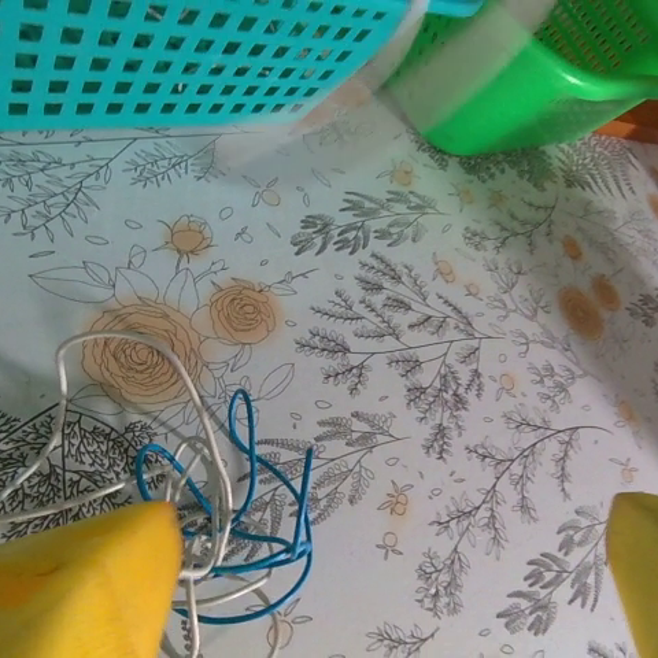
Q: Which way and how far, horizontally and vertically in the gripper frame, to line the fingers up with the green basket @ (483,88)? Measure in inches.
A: 2.0 in right and 2.5 in up
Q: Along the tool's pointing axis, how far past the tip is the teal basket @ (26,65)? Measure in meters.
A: 0.112 m
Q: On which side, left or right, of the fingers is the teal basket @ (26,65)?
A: left
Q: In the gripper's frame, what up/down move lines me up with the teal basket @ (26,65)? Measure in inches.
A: 2.9 in up
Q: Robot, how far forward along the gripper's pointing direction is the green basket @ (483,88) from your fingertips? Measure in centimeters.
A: 23.7 cm
